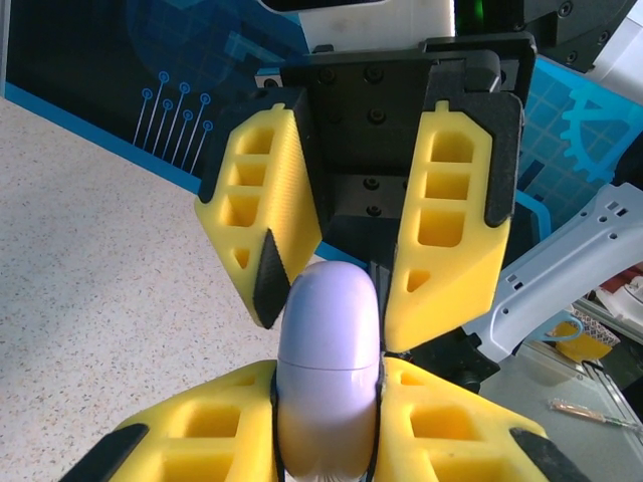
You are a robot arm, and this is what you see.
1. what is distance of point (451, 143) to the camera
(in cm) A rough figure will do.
11 centimetres
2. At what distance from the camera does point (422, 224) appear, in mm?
101 millimetres
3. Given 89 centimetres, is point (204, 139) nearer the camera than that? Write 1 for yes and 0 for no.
1
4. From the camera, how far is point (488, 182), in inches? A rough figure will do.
4 inches
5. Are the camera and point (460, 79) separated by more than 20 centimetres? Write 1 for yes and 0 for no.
0
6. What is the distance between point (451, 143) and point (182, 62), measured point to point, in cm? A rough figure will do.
63 centimetres
